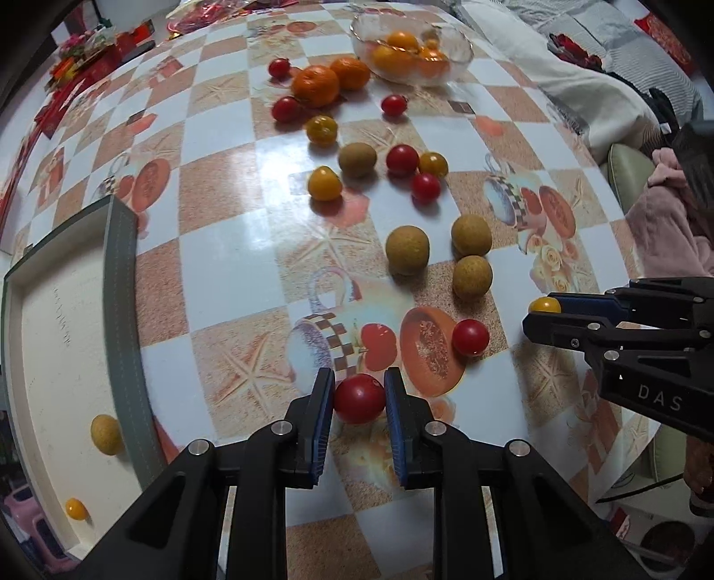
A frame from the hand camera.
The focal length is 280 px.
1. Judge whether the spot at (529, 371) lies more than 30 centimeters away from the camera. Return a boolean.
false
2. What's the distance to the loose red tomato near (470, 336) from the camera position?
14.3 centimeters
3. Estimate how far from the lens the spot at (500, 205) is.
18.3 centimeters
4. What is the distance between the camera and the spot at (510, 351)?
16.1 centimeters
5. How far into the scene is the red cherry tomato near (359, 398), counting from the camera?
10.7 centimeters
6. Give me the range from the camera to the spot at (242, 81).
18.9 centimeters
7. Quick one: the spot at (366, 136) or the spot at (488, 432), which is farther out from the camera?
the spot at (366, 136)
